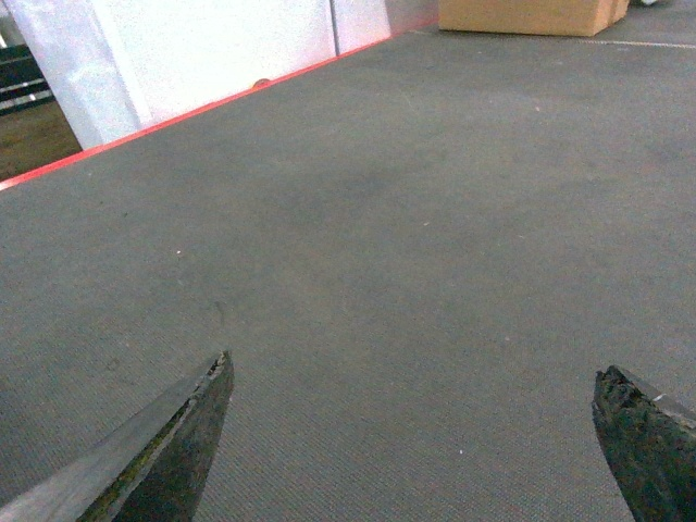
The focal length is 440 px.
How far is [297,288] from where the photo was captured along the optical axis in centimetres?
43.8

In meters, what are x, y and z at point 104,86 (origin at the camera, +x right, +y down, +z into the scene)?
(-0.484, -0.358, 0.842)

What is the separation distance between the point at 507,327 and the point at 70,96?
2.923 feet

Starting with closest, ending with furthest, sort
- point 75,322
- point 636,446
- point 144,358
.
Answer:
1. point 636,446
2. point 144,358
3. point 75,322

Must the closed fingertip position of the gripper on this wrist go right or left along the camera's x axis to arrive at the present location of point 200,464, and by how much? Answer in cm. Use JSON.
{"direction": "left", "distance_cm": 3.9}

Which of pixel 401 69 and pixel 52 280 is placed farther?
pixel 401 69

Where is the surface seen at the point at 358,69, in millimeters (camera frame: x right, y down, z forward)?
(13, -507, 1091)

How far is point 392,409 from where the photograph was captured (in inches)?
12.39

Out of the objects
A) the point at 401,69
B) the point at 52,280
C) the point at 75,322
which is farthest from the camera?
the point at 401,69

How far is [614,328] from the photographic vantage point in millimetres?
354

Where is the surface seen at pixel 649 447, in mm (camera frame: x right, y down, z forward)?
(56, 34, 81)

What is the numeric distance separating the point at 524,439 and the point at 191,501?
26.0 cm

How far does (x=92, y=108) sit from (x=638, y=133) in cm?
96.4

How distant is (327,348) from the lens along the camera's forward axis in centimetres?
36.8

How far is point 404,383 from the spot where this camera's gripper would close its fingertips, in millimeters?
241

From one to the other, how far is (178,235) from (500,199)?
40.5 cm

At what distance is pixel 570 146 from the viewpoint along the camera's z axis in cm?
64.2

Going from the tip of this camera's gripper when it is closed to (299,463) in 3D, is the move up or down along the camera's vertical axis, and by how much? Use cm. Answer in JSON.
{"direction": "down", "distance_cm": 10.8}

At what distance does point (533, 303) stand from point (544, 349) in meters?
0.054

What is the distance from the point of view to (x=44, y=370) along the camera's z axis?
0.386m

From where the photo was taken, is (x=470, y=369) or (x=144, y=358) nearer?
(x=470, y=369)

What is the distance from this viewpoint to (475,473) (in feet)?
0.893

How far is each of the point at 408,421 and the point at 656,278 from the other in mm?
276

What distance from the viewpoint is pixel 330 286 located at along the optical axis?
1.424 feet

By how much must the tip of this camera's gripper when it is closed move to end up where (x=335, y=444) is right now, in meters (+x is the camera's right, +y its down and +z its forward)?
(-0.021, 0.098, 0.198)

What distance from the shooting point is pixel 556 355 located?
339 millimetres
